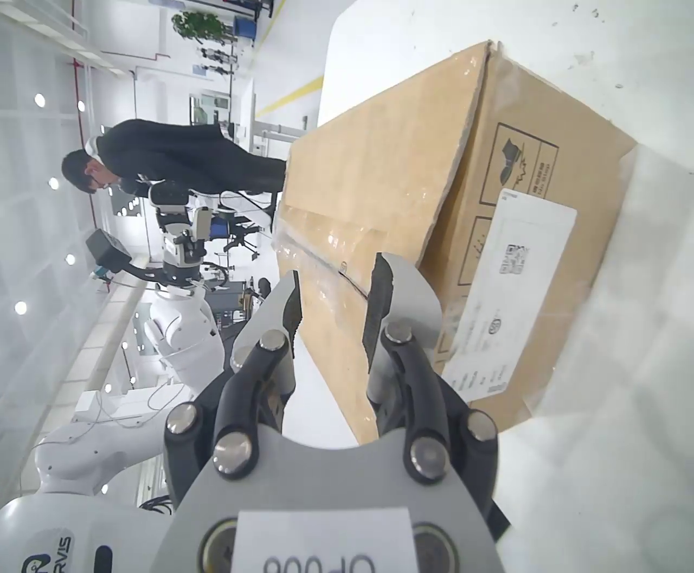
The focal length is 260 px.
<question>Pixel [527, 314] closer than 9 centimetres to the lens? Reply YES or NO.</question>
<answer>NO</answer>
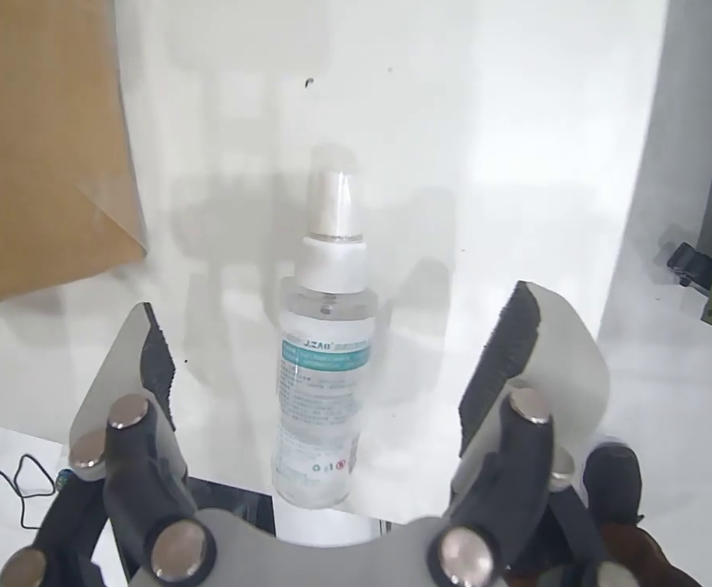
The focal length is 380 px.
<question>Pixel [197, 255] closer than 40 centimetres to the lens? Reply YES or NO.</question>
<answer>YES</answer>
